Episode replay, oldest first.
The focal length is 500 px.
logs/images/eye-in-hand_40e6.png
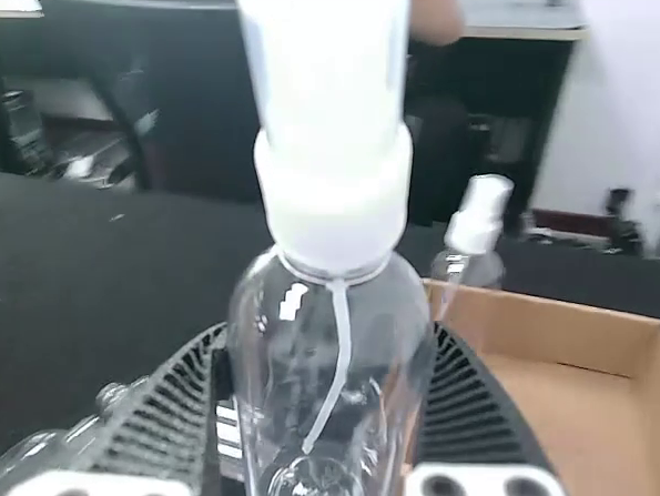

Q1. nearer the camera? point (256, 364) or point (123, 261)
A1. point (256, 364)

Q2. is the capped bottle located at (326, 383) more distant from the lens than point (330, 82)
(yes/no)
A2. Yes

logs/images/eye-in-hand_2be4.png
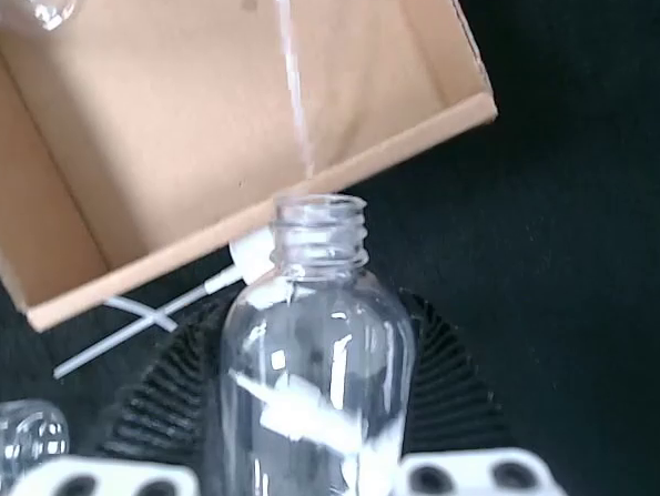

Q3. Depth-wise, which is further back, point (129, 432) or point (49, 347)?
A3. point (49, 347)

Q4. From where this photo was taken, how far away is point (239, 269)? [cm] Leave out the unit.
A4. 19.7

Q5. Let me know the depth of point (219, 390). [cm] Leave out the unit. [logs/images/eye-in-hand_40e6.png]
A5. 11.3

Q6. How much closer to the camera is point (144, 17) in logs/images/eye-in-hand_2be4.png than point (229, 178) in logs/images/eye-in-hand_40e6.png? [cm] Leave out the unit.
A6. 65.5

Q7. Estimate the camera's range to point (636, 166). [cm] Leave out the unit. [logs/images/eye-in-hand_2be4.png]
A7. 18.7

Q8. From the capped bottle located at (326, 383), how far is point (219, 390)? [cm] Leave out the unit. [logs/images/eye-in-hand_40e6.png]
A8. 2.7

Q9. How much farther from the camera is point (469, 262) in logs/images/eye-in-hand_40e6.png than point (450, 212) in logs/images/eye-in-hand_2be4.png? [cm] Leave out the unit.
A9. 9.5

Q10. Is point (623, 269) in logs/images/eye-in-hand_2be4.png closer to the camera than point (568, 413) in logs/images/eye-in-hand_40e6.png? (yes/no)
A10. Yes

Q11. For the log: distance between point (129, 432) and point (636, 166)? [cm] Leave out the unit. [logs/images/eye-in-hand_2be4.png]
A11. 18.8

